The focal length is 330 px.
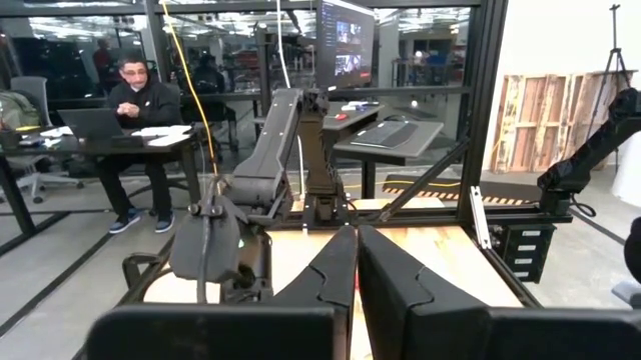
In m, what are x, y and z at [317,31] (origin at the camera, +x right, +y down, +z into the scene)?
(-0.021, -0.595, 1.266)

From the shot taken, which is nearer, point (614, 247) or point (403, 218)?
point (403, 218)

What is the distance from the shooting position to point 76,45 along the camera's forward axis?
3345mm

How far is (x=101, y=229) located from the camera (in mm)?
2540

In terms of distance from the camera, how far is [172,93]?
2456 mm

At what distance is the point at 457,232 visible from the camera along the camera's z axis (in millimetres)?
833

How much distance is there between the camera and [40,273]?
2037 mm

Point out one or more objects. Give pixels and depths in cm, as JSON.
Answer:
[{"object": "dark desk", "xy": [162, 147], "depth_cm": 190.1}, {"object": "person", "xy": [134, 96], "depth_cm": 230.0}]

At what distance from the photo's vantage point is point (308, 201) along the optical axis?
2.901 feet

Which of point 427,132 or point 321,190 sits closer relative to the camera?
point 321,190

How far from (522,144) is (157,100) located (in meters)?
3.562

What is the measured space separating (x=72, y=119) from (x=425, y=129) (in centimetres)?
209.9

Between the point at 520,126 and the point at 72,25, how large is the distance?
15.683 feet

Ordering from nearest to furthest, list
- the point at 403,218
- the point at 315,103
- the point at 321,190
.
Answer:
1. the point at 315,103
2. the point at 321,190
3. the point at 403,218

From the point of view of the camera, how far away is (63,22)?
3.279 m

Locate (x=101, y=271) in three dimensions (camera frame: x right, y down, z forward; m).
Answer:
(-1.416, 0.564, 2.050)

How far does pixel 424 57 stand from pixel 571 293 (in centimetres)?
261.8

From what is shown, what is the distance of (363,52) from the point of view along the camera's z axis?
170.3cm
